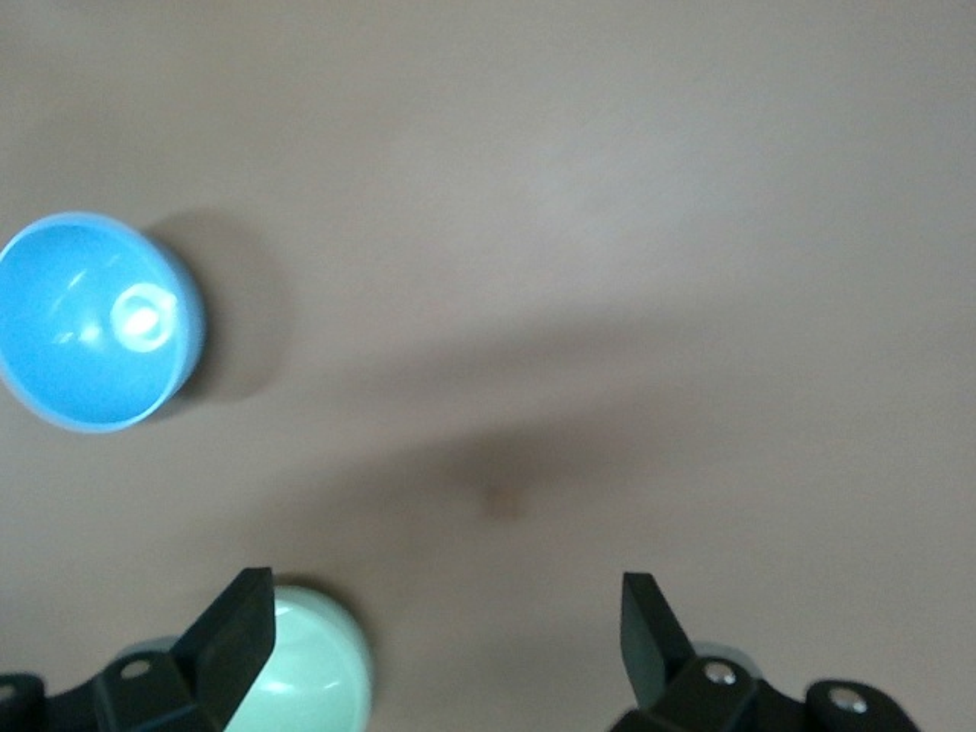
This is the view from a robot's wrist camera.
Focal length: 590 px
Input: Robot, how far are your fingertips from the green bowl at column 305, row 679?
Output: 0.335 m
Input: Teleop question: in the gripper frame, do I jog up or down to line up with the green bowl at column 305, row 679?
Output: down
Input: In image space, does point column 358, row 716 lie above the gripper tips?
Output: no
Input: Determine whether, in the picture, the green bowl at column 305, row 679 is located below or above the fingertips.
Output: below
